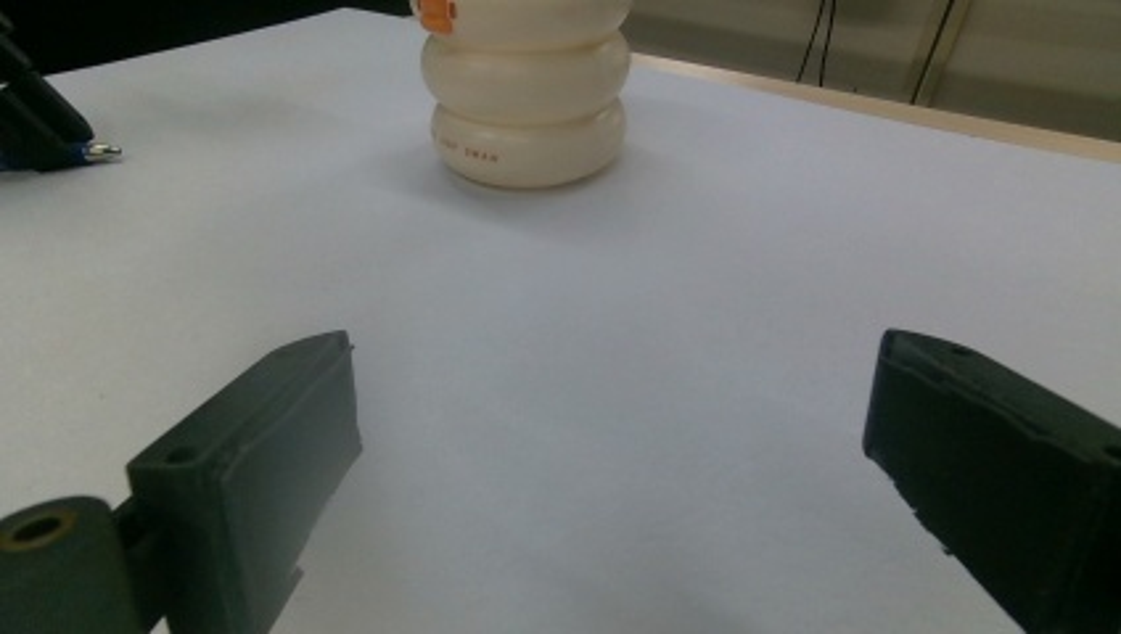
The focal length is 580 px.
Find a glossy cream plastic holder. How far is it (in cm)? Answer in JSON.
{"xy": [527, 59], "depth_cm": 24.5}
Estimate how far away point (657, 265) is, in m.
0.23
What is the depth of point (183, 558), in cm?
6.1
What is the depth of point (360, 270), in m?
0.24
